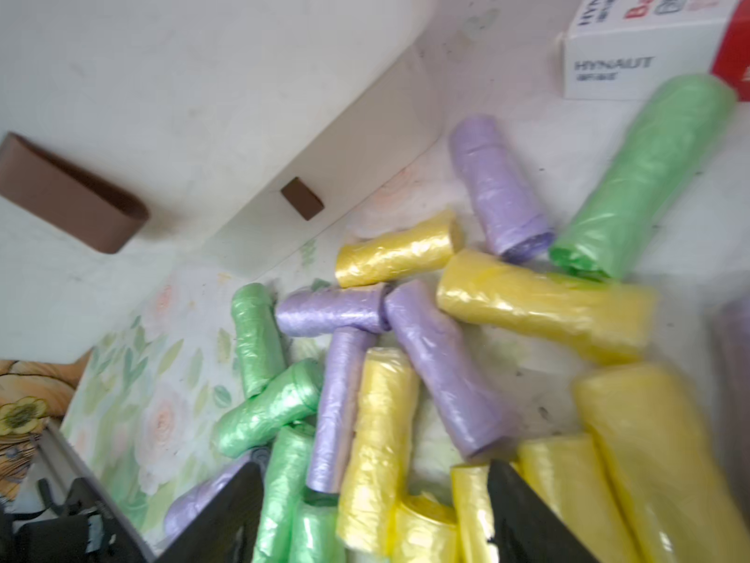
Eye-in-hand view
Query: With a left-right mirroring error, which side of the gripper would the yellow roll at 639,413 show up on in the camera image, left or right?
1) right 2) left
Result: 2
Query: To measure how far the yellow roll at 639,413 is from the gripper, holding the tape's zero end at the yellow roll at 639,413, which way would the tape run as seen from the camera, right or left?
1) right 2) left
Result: 2
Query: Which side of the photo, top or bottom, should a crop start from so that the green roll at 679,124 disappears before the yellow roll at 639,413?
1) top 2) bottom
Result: 1
